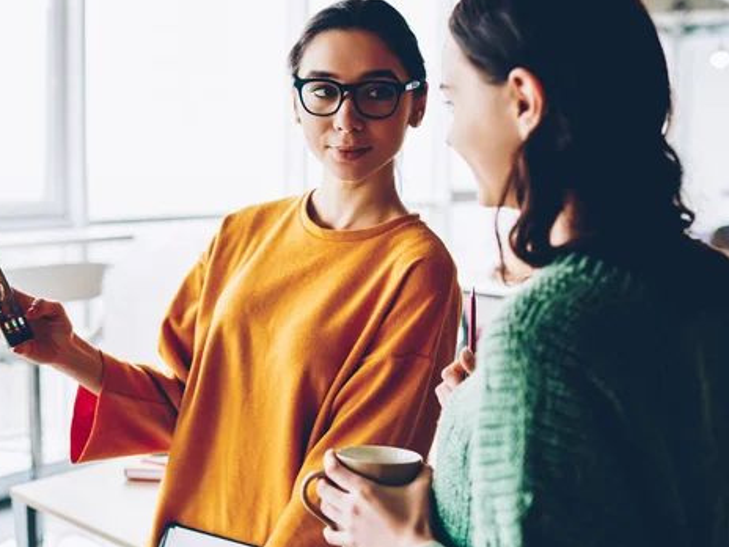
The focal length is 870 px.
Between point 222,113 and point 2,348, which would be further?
point 222,113

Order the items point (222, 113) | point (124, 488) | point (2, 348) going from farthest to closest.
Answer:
point (222, 113)
point (2, 348)
point (124, 488)

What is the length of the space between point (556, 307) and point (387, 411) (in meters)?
0.43

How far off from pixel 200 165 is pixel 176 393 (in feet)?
11.3

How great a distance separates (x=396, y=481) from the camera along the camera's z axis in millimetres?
783

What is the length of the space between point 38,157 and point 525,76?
350 cm

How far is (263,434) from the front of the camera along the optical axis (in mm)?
1080

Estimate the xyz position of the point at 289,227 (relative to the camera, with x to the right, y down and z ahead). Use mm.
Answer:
(-101, -63, 1173)

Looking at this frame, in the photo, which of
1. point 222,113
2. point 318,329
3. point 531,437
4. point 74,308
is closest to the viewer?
point 531,437

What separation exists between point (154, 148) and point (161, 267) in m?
0.59

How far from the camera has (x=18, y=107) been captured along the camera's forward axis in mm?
3663

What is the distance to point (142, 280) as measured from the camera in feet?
13.7

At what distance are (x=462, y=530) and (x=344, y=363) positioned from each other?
1.18 feet

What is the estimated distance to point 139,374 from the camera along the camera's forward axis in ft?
4.03

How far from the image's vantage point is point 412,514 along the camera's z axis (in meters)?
0.74

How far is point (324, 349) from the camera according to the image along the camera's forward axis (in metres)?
1.04

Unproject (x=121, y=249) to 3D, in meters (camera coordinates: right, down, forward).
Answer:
(-1.14, -0.11, 4.03)

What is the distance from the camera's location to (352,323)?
104cm

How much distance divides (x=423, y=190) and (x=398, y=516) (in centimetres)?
575

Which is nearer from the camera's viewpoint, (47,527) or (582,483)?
(582,483)

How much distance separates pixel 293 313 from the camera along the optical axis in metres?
1.08

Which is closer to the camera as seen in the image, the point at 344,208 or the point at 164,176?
the point at 344,208

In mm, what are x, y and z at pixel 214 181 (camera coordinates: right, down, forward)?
(-812, -498, 4676)
